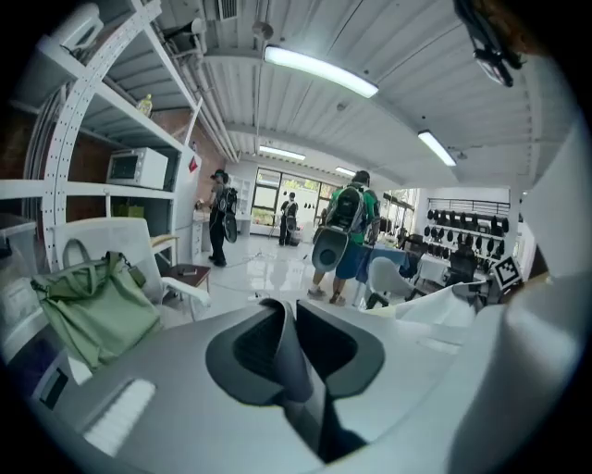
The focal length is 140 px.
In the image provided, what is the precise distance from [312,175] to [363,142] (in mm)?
2033

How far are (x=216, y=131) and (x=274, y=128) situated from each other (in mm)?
1259

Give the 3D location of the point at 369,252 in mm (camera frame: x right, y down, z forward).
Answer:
(865, 187, 1457)

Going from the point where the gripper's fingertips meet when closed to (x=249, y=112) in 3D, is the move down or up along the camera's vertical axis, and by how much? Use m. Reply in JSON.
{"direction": "up", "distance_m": 2.519}

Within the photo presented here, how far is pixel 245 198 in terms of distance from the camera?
427.5cm

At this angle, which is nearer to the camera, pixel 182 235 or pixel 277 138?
pixel 182 235

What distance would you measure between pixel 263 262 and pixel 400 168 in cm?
444.7

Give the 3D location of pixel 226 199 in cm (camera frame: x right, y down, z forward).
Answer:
(-100.6, -54.6, 194.8)

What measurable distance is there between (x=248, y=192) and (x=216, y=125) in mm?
2271

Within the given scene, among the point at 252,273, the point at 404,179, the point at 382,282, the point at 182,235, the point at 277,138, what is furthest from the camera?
the point at 404,179

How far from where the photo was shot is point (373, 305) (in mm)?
733

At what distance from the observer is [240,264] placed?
2.298m

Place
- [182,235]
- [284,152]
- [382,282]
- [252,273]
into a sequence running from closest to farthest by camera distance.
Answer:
[382,282] < [182,235] < [252,273] < [284,152]

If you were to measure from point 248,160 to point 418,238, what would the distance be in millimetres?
4936

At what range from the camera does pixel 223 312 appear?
1143mm

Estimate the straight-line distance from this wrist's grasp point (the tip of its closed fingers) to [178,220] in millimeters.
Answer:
1624

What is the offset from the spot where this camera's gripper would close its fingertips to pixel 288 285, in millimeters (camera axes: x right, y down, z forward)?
(-77, 645, 1775)

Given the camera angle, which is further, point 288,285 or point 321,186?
point 321,186

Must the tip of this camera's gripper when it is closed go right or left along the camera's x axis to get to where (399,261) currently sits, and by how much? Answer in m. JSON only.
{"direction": "right", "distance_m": 1.448}

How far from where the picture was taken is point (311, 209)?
439.5 centimetres

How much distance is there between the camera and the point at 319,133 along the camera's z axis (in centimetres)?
267.4

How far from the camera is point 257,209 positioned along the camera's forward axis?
4.343m

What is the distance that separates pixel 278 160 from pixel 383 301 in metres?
4.627

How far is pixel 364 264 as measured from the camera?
1.484 meters

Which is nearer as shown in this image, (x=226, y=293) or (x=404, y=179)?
(x=226, y=293)

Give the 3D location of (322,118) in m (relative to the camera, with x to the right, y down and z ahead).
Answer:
(0.552, -2.199, 2.142)

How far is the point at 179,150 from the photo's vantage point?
2.875ft
